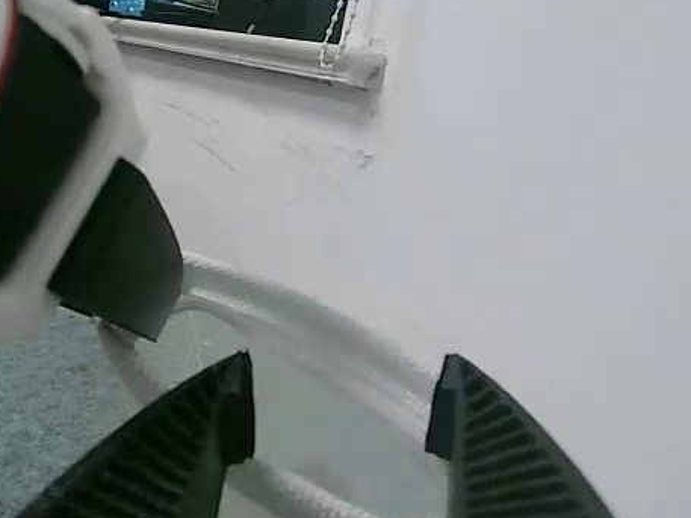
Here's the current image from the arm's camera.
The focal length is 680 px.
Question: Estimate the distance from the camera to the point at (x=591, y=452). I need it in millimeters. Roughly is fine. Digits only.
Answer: 454

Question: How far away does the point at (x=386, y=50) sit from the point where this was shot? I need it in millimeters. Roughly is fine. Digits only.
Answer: 552

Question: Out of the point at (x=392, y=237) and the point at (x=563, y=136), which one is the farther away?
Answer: point at (x=392, y=237)

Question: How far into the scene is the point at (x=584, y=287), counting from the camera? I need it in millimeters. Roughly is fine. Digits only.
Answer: 458

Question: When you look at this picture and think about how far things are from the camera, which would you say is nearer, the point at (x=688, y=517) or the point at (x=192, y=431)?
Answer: point at (x=192, y=431)

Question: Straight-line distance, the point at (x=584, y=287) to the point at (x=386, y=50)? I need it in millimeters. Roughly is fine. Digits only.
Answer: 244

